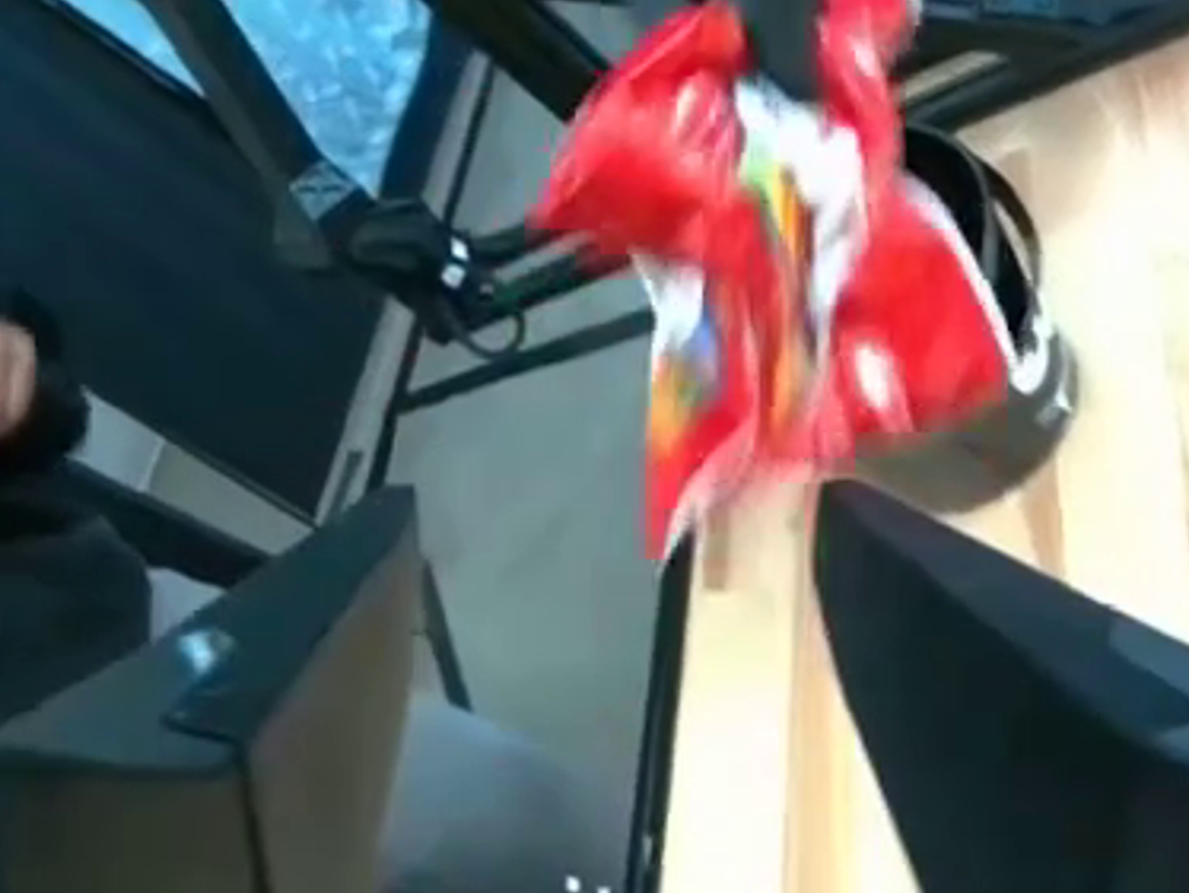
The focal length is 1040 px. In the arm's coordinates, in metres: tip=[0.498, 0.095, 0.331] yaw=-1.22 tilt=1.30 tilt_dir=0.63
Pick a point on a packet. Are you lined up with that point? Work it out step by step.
Packet: at (793, 278)
Where the gripper would land, going straight down: below the picture
Error right in the picture ~ 0.025 m
Error up in the picture ~ 0.020 m
Picture right, in the arm's axes = (cos(yaw), sin(yaw)) = (cos(-1.22), sin(-1.22)) = (0.344, -0.939)
Picture up, in the arm's axes = (-sin(yaw), cos(yaw)) = (0.939, 0.344)
Move = error right * picture right + error up * picture up = 0.025 * (0.344, -0.939) + 0.020 * (0.939, 0.344) = (0.027, -0.017) m
New position = tip + move = (0.498, 0.095) + (0.027, -0.017) = (0.525, 0.078) m
Distance to move = sqrt(0.027**2 + (-0.017)**2) = 0.032 m
Lined up (within 0.02 m)? 0.032 >= 0.02, so no
